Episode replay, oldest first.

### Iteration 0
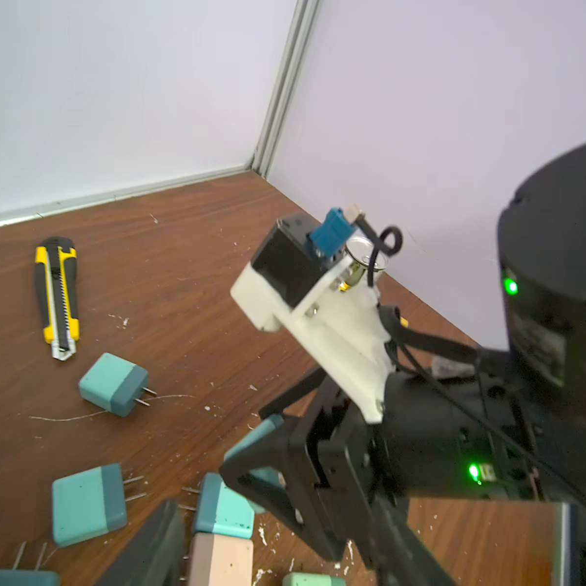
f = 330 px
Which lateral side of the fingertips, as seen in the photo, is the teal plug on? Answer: Left
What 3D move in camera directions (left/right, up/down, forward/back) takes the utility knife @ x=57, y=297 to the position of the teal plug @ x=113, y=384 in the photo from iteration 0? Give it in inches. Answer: 3 inches to the right, 3 inches down and 2 inches back

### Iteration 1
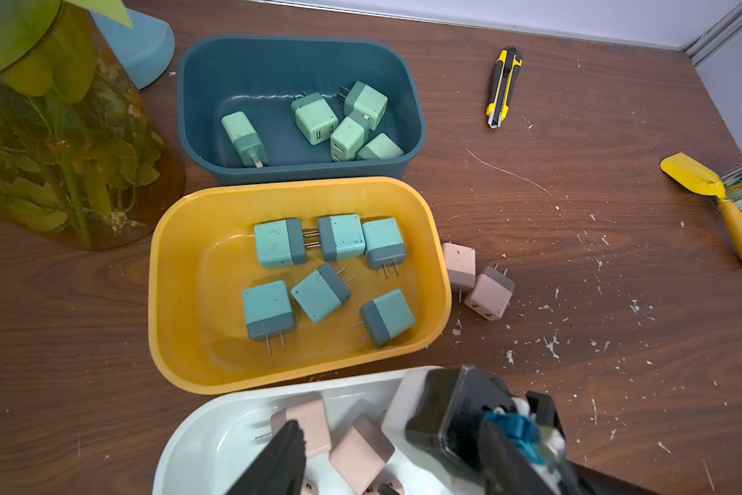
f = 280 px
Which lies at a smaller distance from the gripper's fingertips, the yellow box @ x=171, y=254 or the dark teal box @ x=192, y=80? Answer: The yellow box
